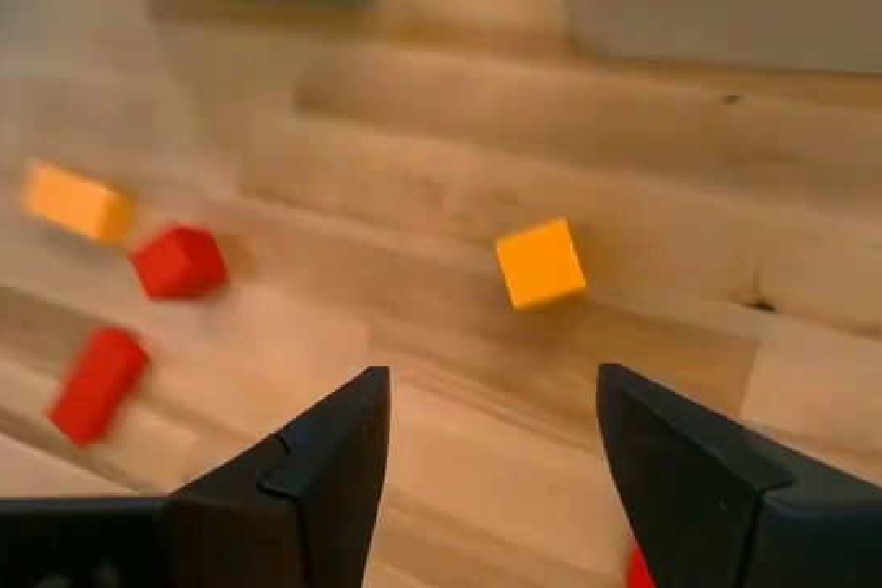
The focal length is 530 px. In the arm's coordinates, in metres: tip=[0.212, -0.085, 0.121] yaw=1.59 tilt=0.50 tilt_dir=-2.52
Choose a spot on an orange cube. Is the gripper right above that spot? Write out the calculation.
Orange cube: at (539, 267)
Where the gripper would land: (564, 350)
Error right in the picture ~ -0.007 m
Error up in the picture ~ 0.035 m
Picture right, in the arm's axes = (cos(yaw), sin(yaw)) = (cos(1.59), sin(1.59)) = (-0.019, 1.000)
Picture up, in the arm's axes = (-sin(yaw), cos(yaw)) = (-1.000, -0.019)
Move = error right * picture right + error up * picture up = -0.007 * (-0.019, 1.000) + 0.035 * (-1.000, -0.019) = (-0.035, -0.008) m
Target = tip + move = (0.212, -0.085) + (-0.035, -0.008) = (0.177, -0.093) m
Length of the move = sqrt((-0.035)**2 + (-0.008)**2) = 0.036 m
Lined up (within 0.02 m)? 0.036 >= 0.02, so no
